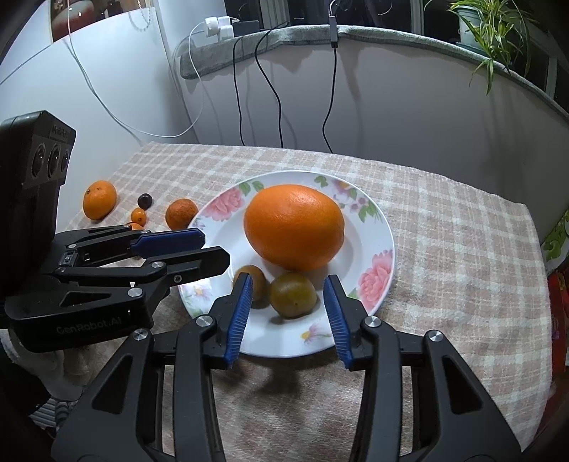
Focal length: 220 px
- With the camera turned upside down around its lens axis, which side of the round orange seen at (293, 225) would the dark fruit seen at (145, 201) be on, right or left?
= right
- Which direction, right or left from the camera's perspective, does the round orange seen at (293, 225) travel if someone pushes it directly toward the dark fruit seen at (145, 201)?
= left
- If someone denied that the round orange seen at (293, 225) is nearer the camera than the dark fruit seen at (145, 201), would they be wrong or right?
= wrong
